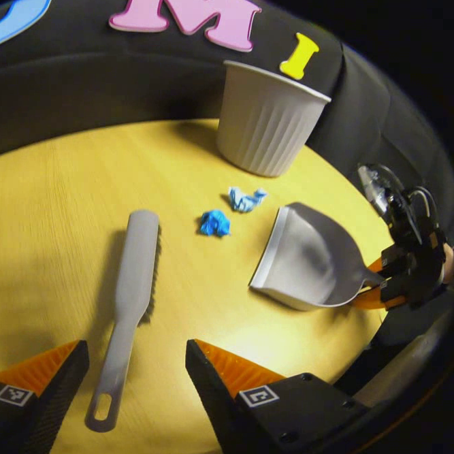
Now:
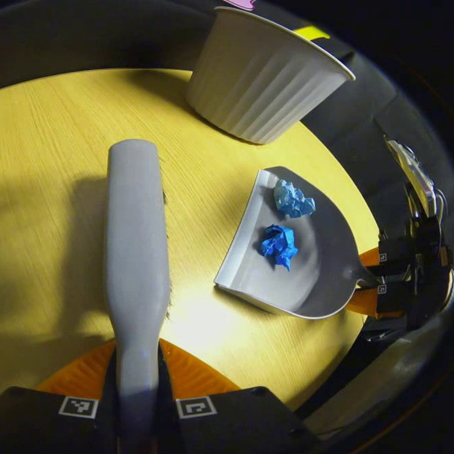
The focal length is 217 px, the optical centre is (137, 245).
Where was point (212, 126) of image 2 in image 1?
[235, 166]
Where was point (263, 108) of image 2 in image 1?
[266, 149]
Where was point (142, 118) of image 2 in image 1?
[190, 164]
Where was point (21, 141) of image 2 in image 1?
[116, 174]
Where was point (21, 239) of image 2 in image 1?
[120, 225]
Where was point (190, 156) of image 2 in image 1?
[221, 186]
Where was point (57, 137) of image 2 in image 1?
[139, 174]
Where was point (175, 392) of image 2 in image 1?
on the gripper
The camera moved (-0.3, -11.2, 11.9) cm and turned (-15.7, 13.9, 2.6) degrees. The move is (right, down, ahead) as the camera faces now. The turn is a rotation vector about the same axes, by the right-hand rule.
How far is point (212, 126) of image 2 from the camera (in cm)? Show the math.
Same point in image 1: (235, 166)
Lens distortion: too large to triangulate
Estimated depth: about 26.9 cm
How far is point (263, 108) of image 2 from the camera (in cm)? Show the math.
Same point in image 1: (266, 149)
Lens distortion: too large to triangulate
Estimated depth: about 19.6 cm
